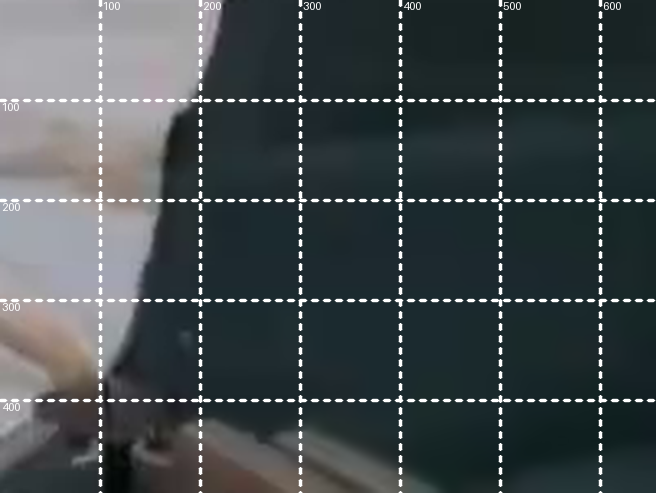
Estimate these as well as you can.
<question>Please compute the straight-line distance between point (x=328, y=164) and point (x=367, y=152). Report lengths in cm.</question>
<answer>1.5 cm.</answer>
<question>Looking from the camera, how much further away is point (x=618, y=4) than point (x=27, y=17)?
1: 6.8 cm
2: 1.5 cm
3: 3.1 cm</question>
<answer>1: 6.8 cm</answer>
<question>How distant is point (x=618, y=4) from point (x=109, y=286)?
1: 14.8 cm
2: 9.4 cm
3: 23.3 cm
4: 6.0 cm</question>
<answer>3: 23.3 cm</answer>
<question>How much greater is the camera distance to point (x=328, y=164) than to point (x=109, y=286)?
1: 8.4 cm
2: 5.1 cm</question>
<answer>2: 5.1 cm</answer>
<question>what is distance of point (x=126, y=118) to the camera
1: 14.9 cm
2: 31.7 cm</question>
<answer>2: 31.7 cm</answer>
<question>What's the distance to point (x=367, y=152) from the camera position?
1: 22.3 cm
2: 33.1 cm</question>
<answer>2: 33.1 cm</answer>
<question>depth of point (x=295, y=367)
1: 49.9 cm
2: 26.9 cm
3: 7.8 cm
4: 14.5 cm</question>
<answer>2: 26.9 cm</answer>
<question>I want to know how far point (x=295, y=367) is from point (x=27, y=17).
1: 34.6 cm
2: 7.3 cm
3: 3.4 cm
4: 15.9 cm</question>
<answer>4: 15.9 cm</answer>
